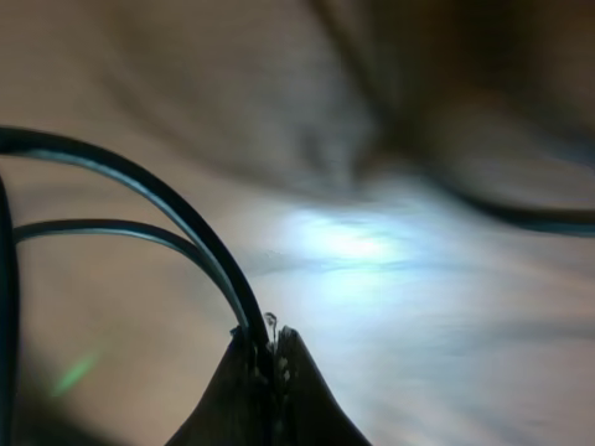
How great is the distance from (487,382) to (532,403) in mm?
15

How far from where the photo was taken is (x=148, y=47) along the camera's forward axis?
0.127m

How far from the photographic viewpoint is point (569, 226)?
11.4 cm

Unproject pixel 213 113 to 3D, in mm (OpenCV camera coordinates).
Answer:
(-28, -36, 131)

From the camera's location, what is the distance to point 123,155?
14.9cm

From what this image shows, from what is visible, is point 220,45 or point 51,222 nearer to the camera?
point 220,45

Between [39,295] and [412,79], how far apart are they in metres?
0.215

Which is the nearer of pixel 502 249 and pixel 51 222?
pixel 502 249

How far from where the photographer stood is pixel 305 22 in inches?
4.35

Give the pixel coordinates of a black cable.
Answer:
(119, 164)

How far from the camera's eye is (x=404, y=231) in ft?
0.422

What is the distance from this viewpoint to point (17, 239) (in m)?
0.190

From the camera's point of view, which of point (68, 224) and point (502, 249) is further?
point (68, 224)

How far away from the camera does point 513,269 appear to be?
0.407ft

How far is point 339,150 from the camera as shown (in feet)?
0.406

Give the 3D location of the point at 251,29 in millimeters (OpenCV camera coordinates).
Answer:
(-14, -56, 115)

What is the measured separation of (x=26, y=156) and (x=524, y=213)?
7.41 inches
